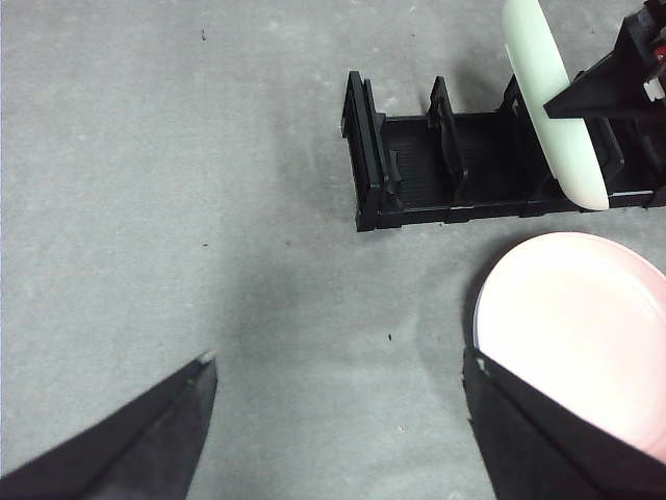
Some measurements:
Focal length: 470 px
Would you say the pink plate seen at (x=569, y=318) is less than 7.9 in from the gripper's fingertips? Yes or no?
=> no
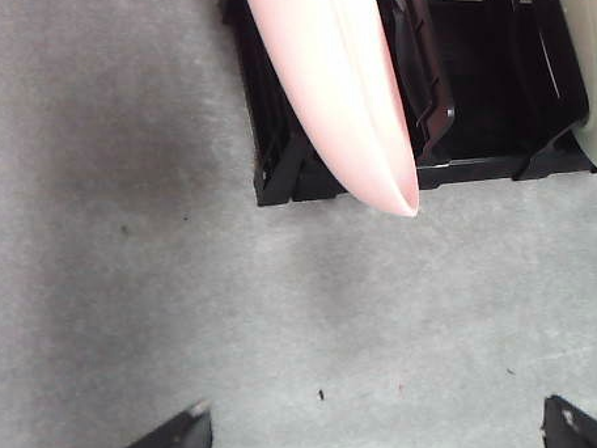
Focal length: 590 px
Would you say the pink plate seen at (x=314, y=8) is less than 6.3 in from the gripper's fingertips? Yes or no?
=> yes
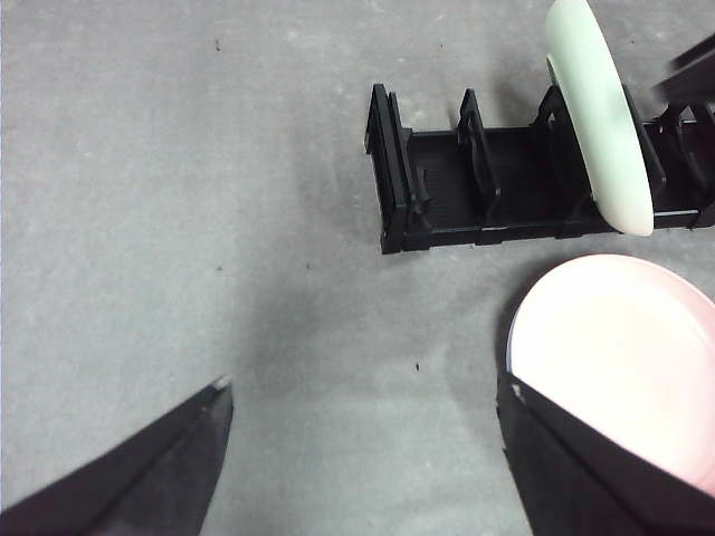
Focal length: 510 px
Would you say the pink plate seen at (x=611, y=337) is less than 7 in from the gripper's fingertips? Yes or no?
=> no
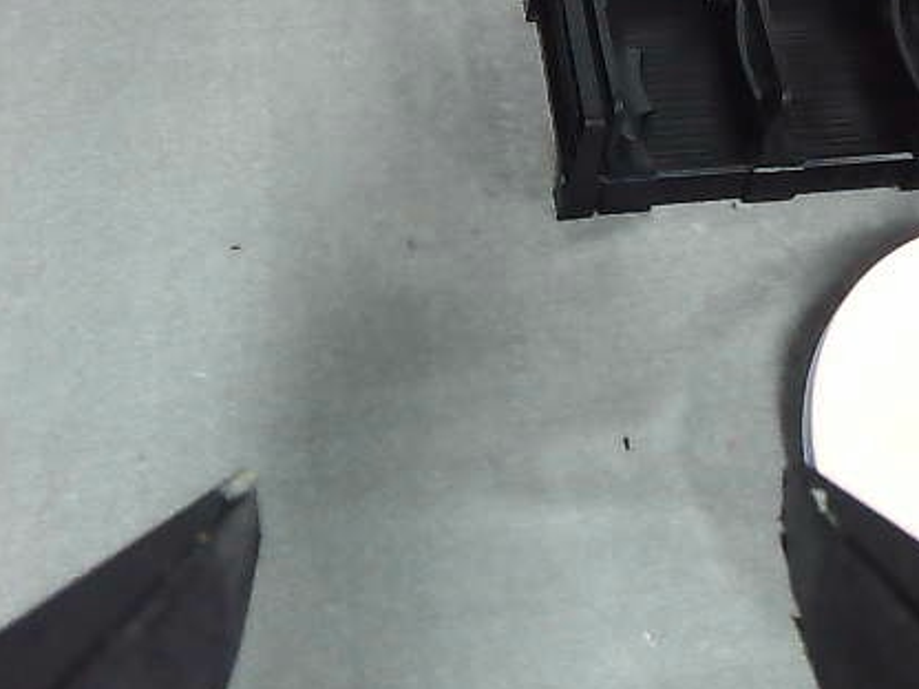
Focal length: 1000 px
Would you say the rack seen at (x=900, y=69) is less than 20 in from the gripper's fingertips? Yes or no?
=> yes
